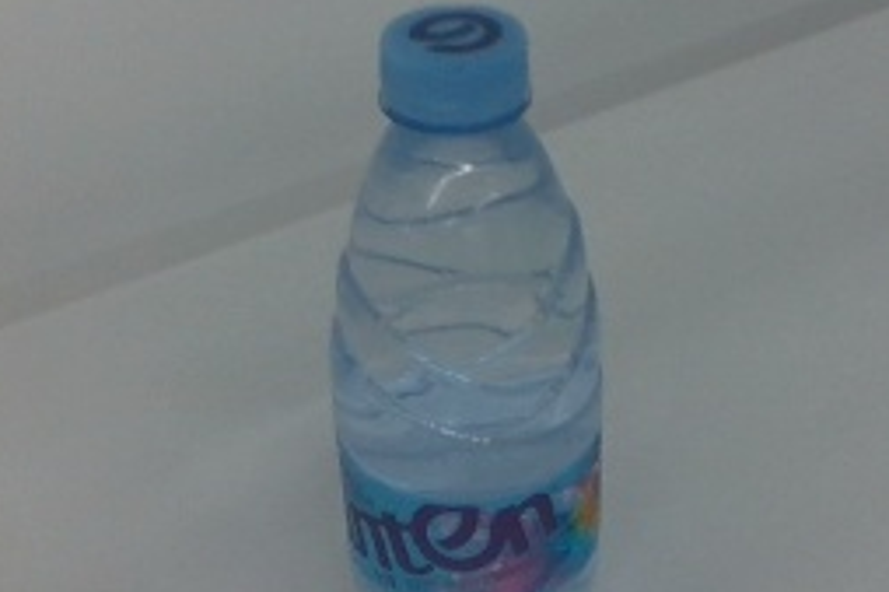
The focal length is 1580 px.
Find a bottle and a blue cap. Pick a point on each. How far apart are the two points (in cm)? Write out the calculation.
Bottle: at (467, 373), depth ≈ 35.1 cm
Blue cap: at (453, 50), depth ≈ 32.3 cm
Gap in the image plane ≈ 6.7 cm
Depth gap = 35.1 - 32.3 = 2.8 cm
Total distance = √(gap in the image plane² + depth gap²) = √(6.7² + 2.8²) = 7.3 cm
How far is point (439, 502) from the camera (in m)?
0.363
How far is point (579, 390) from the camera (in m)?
0.363
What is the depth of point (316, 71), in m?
0.599
